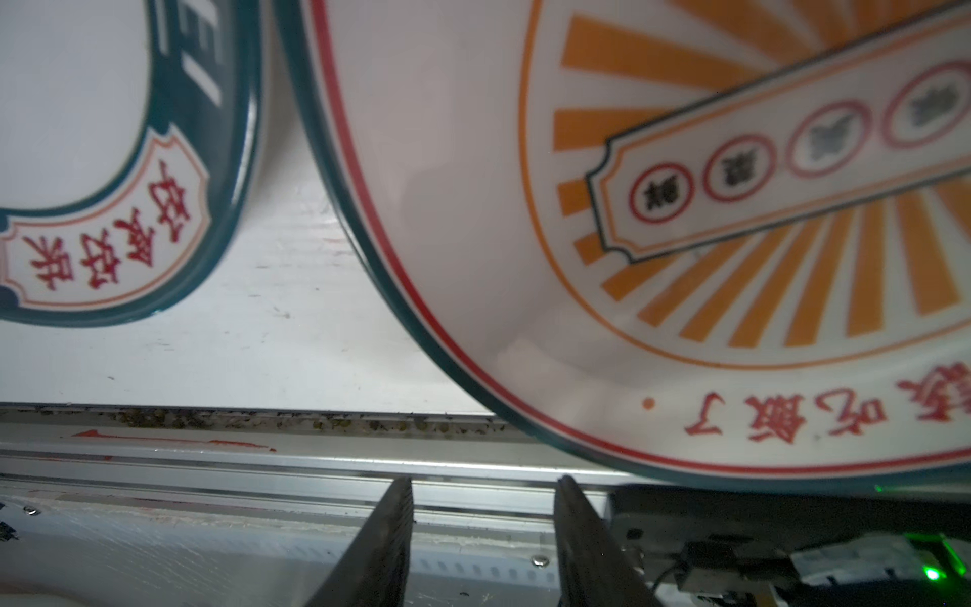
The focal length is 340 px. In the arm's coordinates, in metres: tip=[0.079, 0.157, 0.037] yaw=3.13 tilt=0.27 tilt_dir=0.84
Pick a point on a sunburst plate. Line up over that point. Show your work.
Sunburst plate: at (683, 210)
Spot straight below the gripper: (493, 410)
Gap right in the image ≈ 0.036 m
Gap up in the image ≈ 0.069 m
Image right, in the arm's axes = (cos(yaw), sin(yaw)) = (cos(3.13), sin(3.13)) = (-1.000, 0.012)
Image up, in the arm's axes = (-sin(yaw), cos(yaw)) = (-0.012, -1.000)
Move = gap right × image right + gap up × image up = 0.036 × (-1.000, 0.012) + 0.069 × (-0.012, -1.000) = (-0.037, -0.069) m
New position = tip + move = (0.079, 0.157) + (-0.037, -0.069) = (0.042, 0.088) m
Distance to move = √((-0.037)² + (-0.069)²) = 0.078 m
Lined up already (within 0.02 m)? 0.078 ≥ 0.02, so no
